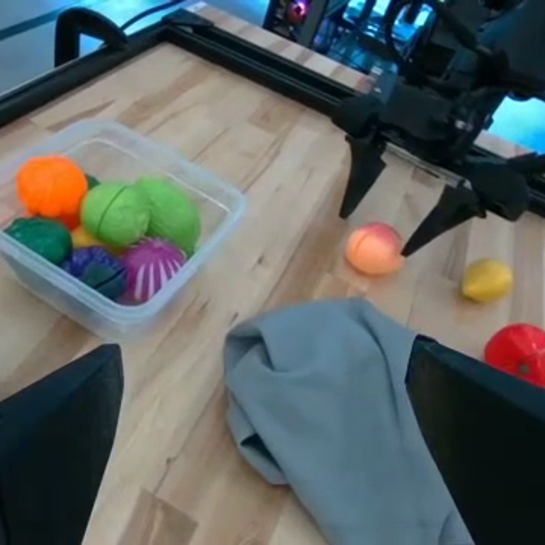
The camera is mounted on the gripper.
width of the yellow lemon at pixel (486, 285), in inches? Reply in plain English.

The true width of the yellow lemon at pixel (486, 285) is 2 inches.

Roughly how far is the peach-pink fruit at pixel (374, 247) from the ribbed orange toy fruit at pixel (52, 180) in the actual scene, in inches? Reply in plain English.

The peach-pink fruit at pixel (374, 247) and the ribbed orange toy fruit at pixel (52, 180) sit about 11 inches from each other.

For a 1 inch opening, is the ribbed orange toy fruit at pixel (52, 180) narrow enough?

no

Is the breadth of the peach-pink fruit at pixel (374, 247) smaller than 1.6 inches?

no

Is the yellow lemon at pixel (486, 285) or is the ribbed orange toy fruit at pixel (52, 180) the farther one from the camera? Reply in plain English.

Of the yellow lemon at pixel (486, 285) and the ribbed orange toy fruit at pixel (52, 180), the one farther from the camera is the yellow lemon.

